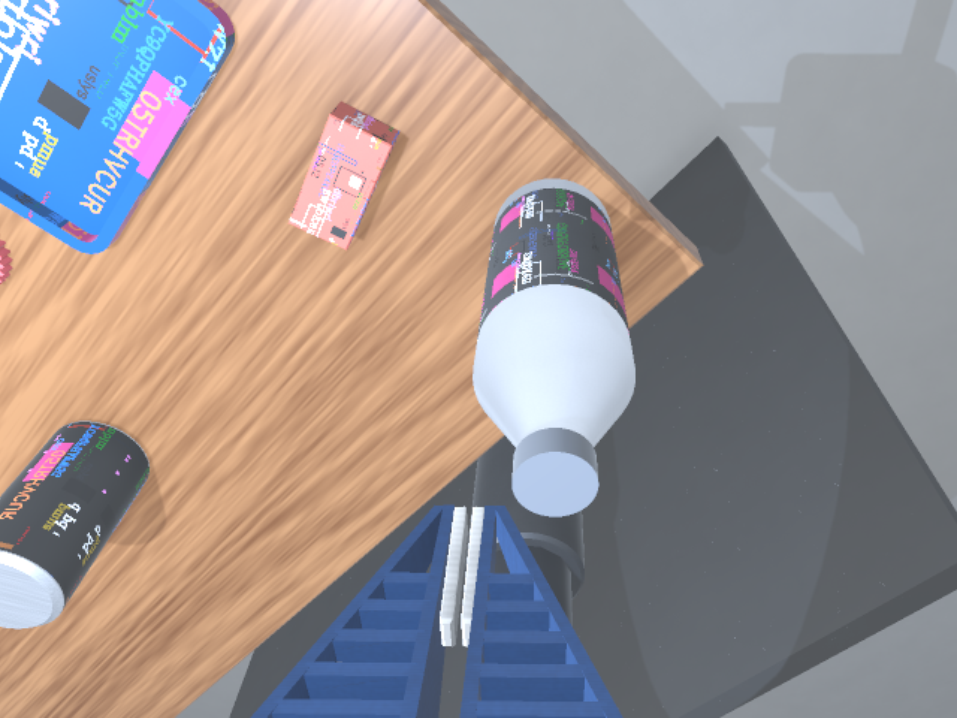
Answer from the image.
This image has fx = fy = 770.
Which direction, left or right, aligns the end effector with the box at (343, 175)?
Left

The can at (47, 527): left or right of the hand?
Left

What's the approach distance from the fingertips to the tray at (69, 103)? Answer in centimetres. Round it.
32 centimetres

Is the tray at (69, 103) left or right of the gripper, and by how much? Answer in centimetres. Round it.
Left: 24 centimetres

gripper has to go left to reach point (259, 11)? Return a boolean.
True

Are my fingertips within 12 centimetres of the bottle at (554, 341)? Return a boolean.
False

